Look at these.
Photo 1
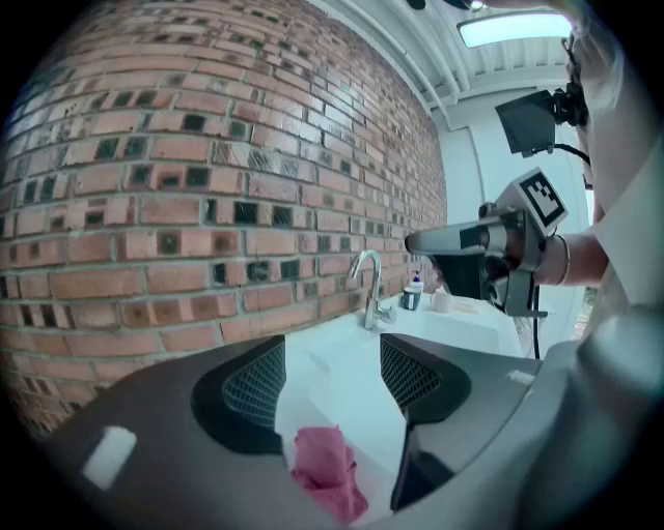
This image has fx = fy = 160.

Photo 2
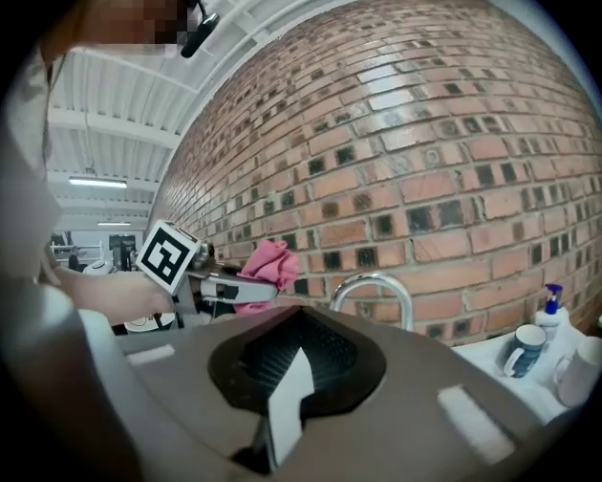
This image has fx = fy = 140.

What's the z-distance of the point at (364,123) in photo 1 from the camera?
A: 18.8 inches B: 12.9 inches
A
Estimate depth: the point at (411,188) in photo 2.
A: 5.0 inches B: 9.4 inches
B
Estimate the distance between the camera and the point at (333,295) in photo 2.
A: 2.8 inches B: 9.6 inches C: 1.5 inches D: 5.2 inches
B
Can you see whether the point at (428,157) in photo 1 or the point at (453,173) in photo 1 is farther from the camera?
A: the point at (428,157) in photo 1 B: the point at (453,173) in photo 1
B
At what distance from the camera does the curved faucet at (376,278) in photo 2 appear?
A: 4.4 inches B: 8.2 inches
B
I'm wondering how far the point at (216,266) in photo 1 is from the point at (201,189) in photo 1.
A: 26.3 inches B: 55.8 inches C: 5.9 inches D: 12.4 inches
C
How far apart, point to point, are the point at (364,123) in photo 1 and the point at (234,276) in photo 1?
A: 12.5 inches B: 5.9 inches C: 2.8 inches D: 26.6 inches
D
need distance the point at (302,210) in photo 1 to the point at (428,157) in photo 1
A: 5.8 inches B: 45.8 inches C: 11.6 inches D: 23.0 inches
B
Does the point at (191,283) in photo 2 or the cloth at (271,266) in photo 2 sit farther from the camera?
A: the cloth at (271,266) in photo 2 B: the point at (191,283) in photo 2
A
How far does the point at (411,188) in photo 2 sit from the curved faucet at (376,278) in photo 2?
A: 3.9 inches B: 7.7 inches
B
